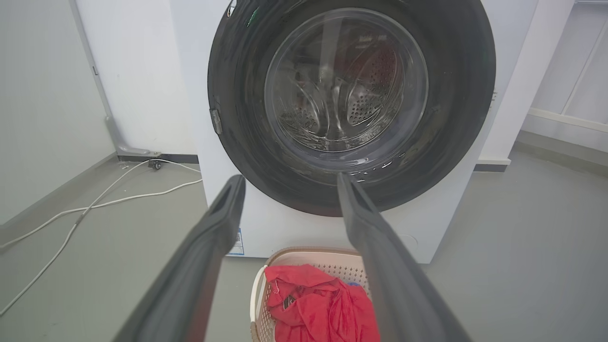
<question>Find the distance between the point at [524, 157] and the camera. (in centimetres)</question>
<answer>129.9 centimetres</answer>
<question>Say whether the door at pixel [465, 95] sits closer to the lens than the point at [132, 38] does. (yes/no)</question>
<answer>yes</answer>
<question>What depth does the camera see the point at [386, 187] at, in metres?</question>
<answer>0.479 metres</answer>
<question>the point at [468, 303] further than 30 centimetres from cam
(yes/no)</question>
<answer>yes</answer>
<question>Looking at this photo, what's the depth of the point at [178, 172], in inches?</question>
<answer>44.7 inches</answer>
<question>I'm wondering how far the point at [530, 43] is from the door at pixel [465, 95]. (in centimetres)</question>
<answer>87.8 centimetres</answer>
